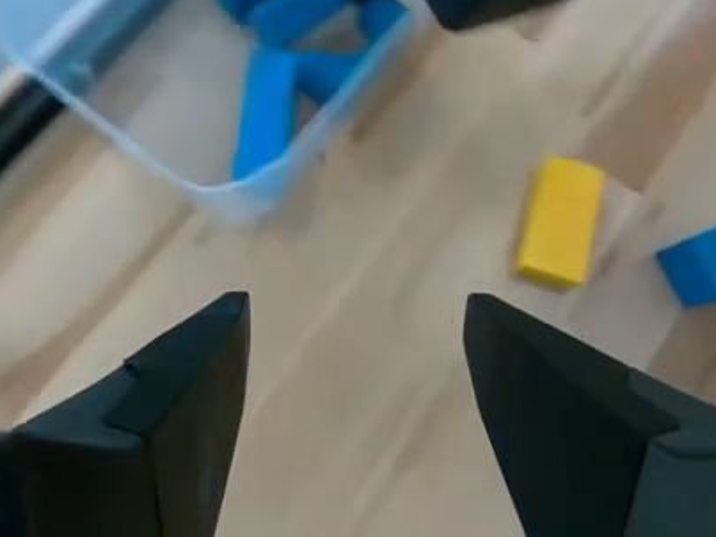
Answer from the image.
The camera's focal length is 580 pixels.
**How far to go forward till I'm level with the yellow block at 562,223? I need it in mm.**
167

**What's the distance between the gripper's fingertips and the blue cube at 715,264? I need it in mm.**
228

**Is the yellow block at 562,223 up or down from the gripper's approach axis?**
down

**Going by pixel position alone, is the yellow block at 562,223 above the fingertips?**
yes

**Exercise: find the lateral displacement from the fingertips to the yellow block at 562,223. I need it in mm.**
110 right

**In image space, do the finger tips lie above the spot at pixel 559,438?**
yes

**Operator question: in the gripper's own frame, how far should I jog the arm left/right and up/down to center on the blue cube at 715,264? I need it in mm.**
171 right / 51 down

